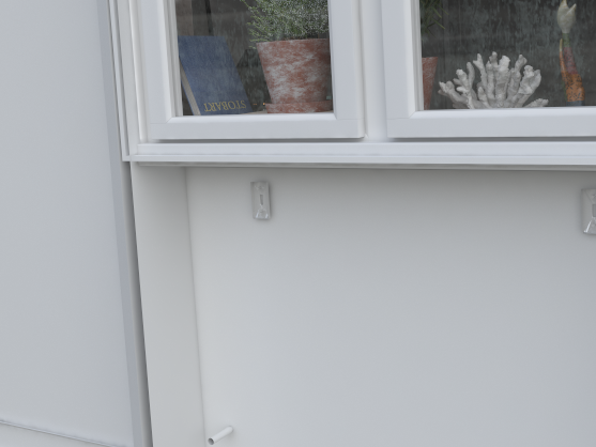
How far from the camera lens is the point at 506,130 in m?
1.50

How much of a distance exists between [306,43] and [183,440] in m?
0.91

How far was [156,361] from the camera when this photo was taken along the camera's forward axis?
6.48 ft

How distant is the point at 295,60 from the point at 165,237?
505mm

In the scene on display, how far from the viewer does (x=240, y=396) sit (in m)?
2.06

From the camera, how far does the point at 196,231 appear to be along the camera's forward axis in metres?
2.04

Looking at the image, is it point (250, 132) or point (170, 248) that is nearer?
point (250, 132)

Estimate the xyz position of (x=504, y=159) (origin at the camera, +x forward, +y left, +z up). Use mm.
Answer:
(1480, -322, 100)

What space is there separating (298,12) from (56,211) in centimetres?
88

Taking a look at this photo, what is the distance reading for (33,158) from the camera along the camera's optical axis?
2.26 meters

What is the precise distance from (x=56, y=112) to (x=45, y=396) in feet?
2.34

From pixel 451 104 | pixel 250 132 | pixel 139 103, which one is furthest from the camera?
pixel 139 103

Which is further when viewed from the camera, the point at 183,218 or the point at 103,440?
the point at 103,440

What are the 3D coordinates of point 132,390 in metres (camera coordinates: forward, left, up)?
(2.18, 0.38, -0.38)

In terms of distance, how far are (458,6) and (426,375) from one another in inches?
27.6

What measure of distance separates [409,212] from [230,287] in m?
0.46

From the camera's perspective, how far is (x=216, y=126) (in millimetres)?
1795

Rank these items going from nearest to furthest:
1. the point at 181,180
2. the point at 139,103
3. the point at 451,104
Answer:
the point at 451,104, the point at 139,103, the point at 181,180

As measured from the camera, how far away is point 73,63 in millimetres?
2140

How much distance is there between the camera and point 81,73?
213 centimetres

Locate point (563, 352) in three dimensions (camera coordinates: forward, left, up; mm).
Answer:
(1667, -462, -224)

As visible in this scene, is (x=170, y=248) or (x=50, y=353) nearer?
(x=170, y=248)

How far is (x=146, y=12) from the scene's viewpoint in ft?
6.02
